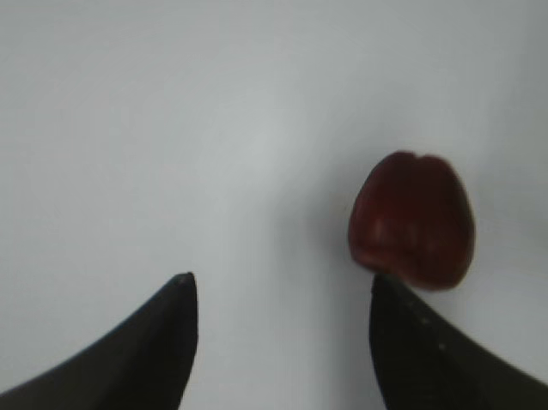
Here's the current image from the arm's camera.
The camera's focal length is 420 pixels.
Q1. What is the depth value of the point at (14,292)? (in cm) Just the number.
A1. 33.5

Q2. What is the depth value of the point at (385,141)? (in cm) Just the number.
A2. 28.9

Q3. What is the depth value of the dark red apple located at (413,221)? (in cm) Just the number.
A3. 23.1

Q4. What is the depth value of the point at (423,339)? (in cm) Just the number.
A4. 8.9

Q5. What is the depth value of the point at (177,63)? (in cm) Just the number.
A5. 30.2

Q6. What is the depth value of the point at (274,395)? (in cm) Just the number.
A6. 31.8

